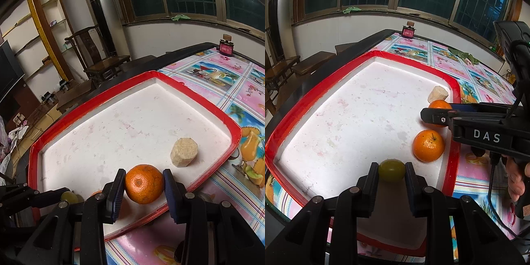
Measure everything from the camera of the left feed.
Let's figure out how wide the orange at (143, 184) is.

3.3 cm

Distance of the orange at (143, 184) from the lens?

9.9 cm

Depth estimate for the beige chunk at (184, 152), please.

12.0 cm

How far is the orange at (143, 184) to the beige chunk at (184, 152)?

5.1 cm

